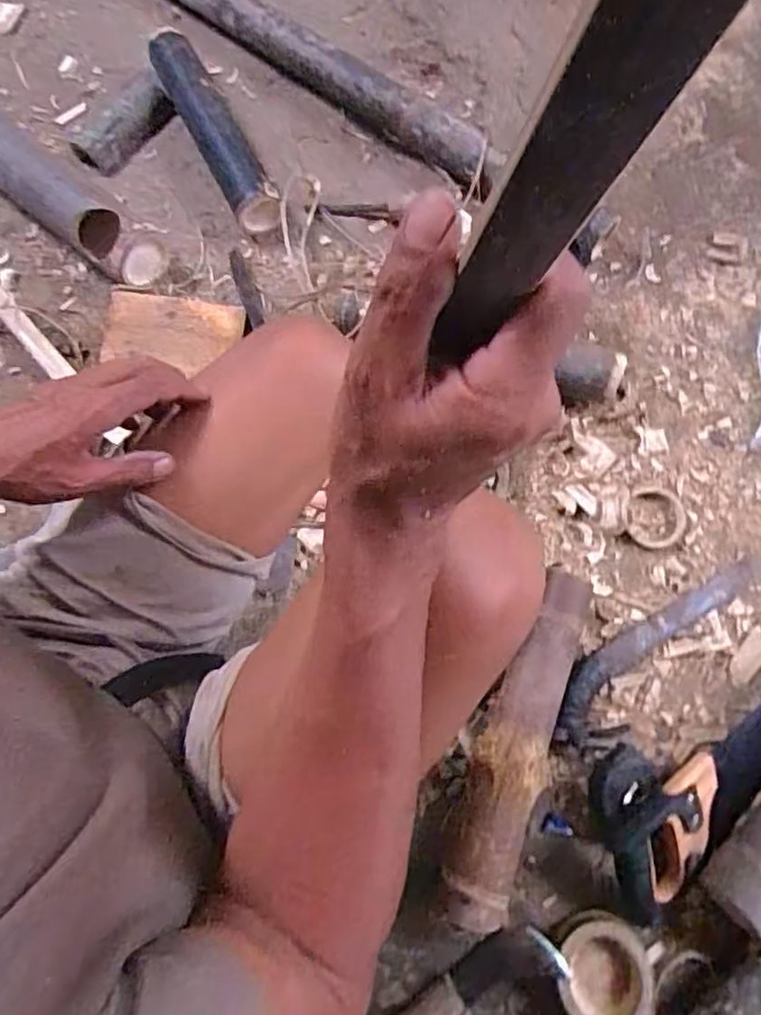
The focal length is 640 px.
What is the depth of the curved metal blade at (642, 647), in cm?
73.0
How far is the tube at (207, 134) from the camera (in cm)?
96.2
